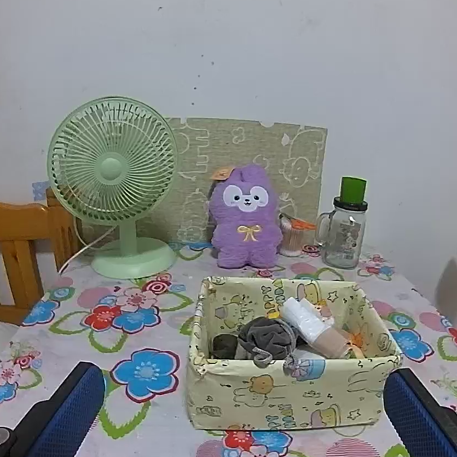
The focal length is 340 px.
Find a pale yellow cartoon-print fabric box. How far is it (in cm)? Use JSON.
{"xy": [310, 392], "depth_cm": 28.1}
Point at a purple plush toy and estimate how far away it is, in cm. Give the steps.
Pixel: (243, 206)
Opposite edges: (215, 219), (277, 214)
Size in pixels = √((277 − 215)² + (219 − 214)²) = 62 px
Real size ≈ 12.4 cm
Distance from the camera = focal length × real size ÷ size in pixels = 340 × 12.4 ÷ 62 = 68.0 cm
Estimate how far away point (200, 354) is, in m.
0.271
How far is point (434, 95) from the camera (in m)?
0.674
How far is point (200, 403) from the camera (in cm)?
28.2
